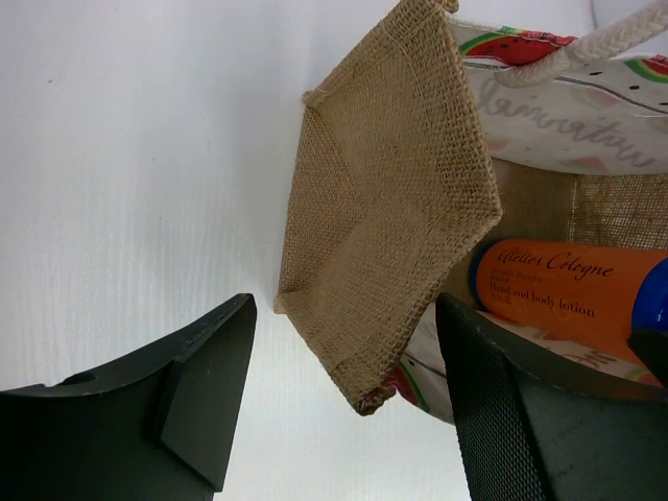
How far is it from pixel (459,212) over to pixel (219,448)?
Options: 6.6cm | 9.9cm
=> 9.9cm
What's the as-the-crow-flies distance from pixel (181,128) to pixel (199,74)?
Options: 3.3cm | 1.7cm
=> 3.3cm
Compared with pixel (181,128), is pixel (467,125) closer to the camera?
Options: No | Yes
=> Yes
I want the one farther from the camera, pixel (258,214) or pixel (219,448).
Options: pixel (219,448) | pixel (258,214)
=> pixel (258,214)
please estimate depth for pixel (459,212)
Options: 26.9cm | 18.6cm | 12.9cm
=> 12.9cm
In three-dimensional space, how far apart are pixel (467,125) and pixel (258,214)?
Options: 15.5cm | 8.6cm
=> 15.5cm
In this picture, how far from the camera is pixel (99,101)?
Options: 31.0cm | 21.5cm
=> 21.5cm
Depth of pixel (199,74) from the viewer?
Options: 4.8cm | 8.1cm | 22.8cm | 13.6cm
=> 22.8cm
